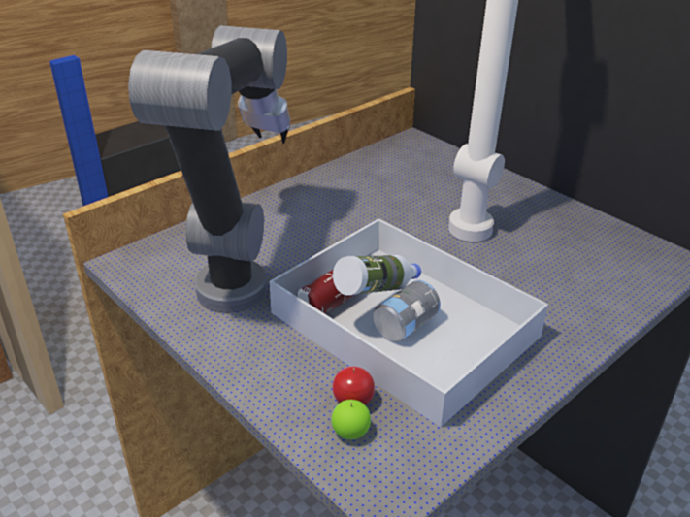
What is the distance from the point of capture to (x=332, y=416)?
1.103m

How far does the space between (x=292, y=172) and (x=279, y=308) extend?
0.543 meters

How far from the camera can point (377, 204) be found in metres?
1.684

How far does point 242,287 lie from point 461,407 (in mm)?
469

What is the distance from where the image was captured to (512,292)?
1310mm

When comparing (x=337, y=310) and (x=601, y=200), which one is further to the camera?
(x=601, y=200)

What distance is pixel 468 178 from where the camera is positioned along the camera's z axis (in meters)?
1.494

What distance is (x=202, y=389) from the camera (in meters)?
1.907

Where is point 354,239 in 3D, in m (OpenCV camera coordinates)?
(0.020, -0.039, 1.450)

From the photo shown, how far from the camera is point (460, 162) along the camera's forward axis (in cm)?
148.4

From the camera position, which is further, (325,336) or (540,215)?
(540,215)

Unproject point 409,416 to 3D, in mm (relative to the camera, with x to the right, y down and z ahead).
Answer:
(102, 253, 1152)

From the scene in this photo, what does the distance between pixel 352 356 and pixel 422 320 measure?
0.150m

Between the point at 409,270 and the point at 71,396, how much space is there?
1.550 meters

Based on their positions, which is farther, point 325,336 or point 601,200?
point 601,200

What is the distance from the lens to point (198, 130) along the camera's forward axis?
1066 mm

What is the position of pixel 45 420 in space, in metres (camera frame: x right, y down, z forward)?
(-0.956, 0.517, 2.306)

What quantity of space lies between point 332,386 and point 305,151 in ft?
2.571

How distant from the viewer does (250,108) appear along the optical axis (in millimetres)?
1416

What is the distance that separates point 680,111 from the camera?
1.437 meters

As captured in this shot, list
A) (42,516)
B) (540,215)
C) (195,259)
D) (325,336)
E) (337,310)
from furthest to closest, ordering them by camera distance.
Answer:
(42,516) → (540,215) → (195,259) → (337,310) → (325,336)

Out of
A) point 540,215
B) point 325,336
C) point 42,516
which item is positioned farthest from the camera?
point 42,516

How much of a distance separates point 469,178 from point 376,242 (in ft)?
0.765
